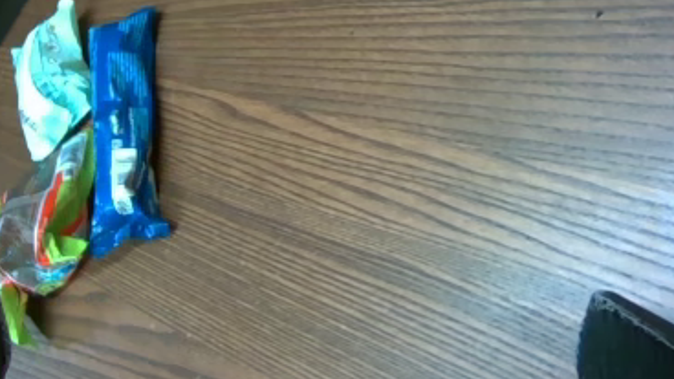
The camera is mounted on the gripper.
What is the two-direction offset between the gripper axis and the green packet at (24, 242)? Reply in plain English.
The alignment correction needed for the green packet at (24, 242) in the gripper frame is 18.8 cm left and 19.0 cm down.
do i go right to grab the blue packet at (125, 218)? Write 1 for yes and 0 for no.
0
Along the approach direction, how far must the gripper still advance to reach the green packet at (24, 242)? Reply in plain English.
In the pointing direction, the distance still to close between the jaws and the green packet at (24, 242) is 26.5 cm.
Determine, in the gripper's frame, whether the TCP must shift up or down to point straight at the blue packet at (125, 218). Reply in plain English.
To aim directly at the blue packet at (125, 218), the end effector must shift, in its own frame, down.
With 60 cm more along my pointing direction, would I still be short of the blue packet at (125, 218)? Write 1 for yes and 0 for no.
0
